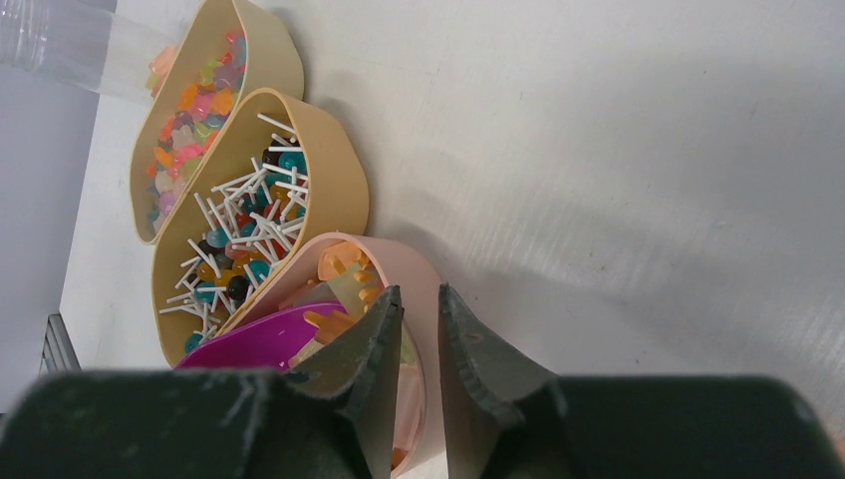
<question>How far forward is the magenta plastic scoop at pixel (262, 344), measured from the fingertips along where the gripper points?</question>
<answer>1.6 centimetres.</answer>
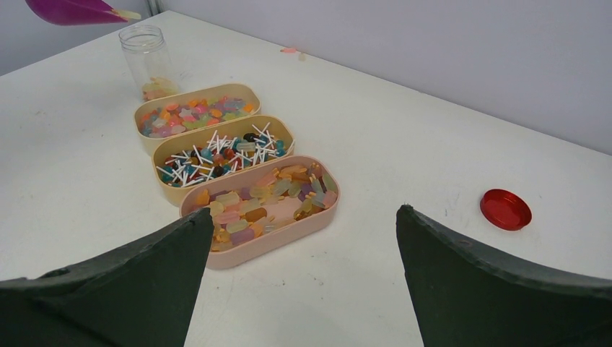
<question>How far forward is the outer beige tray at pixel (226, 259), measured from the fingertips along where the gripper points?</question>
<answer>6.3 centimetres.</answer>
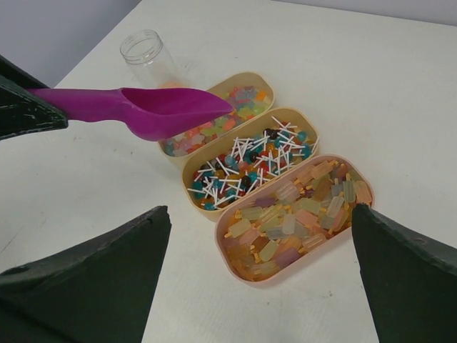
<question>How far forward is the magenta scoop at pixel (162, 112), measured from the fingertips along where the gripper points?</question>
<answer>15.9 centimetres.</answer>
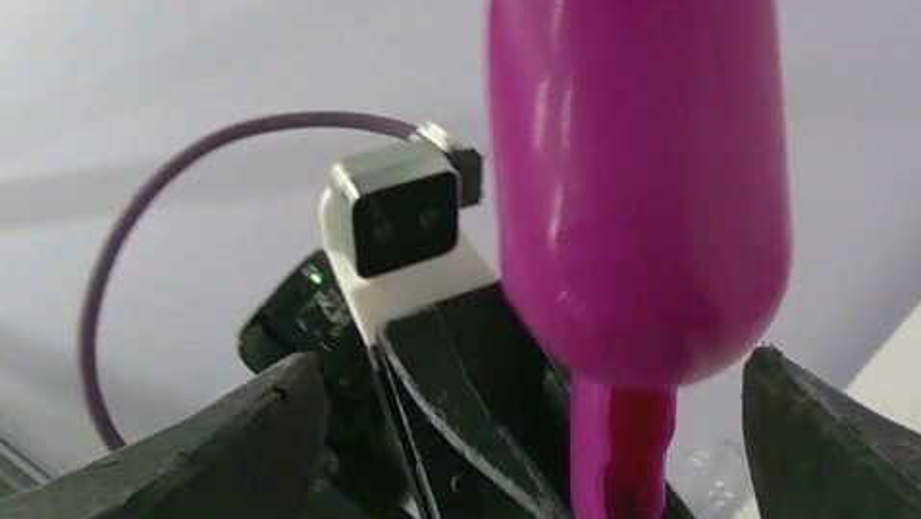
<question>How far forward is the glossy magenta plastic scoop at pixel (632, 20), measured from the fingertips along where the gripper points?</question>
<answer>3.5 centimetres.</answer>
